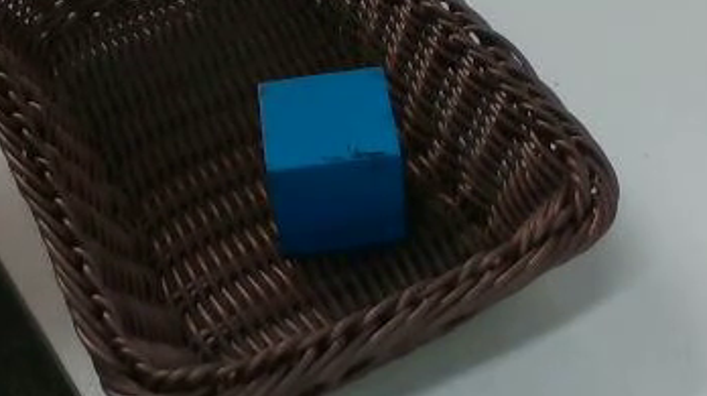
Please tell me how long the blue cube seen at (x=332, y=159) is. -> Maybe 6.9 cm.
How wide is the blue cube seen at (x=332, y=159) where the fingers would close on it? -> Roughly 4.9 cm.
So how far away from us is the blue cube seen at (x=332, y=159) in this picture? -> Close to 44.9 cm.
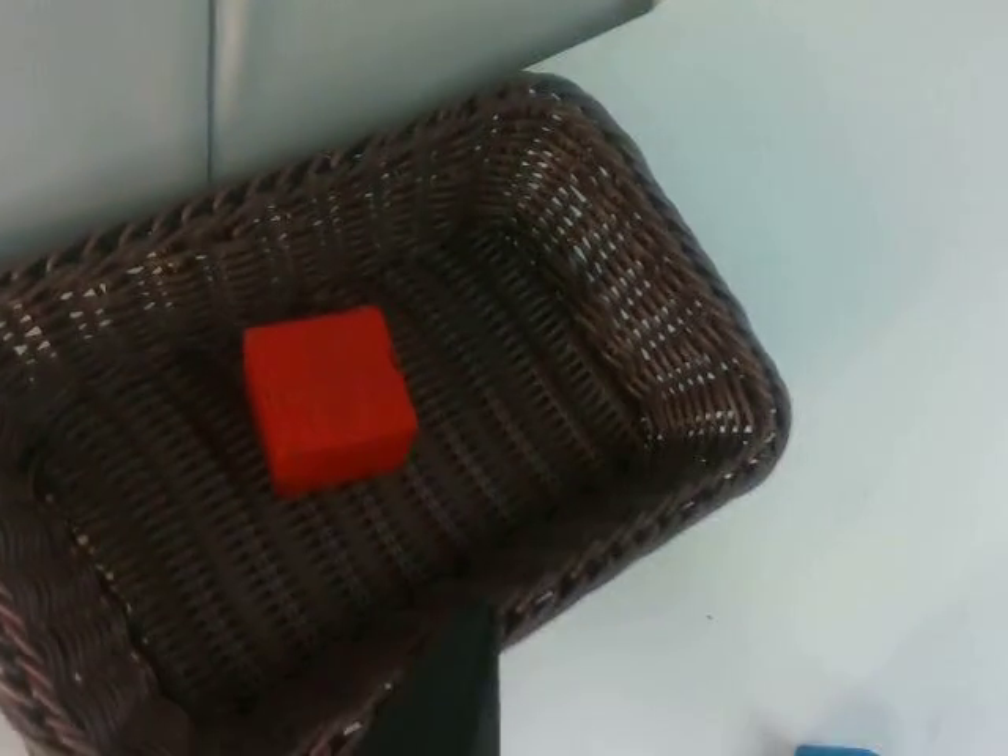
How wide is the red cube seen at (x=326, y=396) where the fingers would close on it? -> Roughly 5.1 cm.
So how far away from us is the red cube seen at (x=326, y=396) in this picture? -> Close to 33.0 cm.
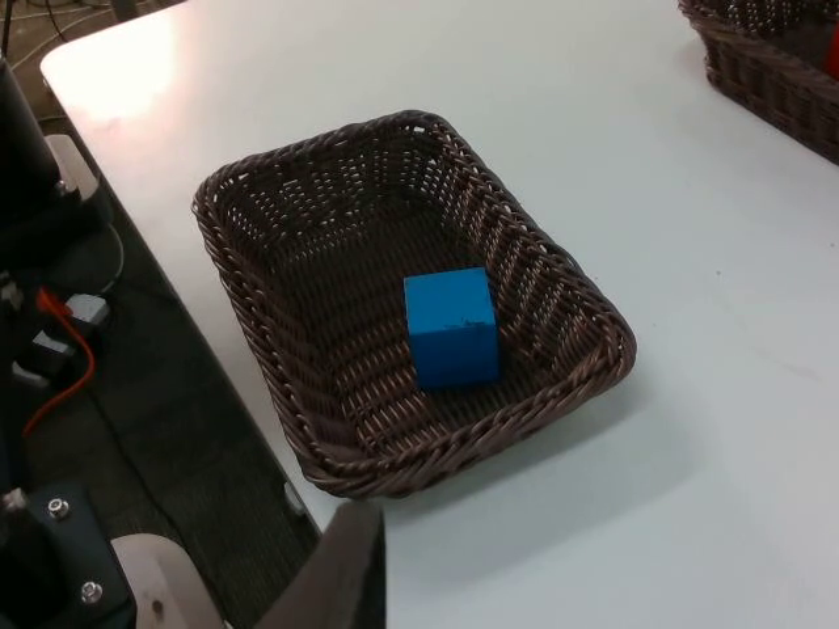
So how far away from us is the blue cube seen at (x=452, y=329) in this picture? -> Close to 44.8 cm.
